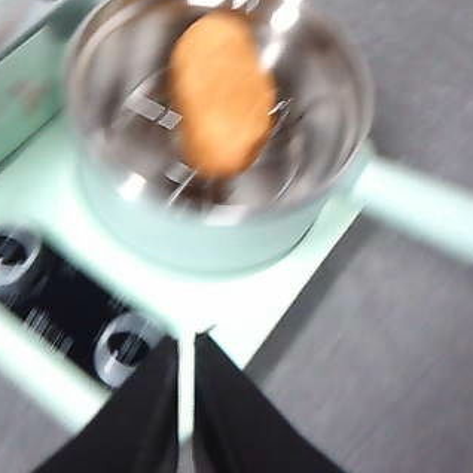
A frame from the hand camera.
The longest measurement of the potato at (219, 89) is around 91 millimeters.
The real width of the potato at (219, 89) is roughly 55 millimeters.
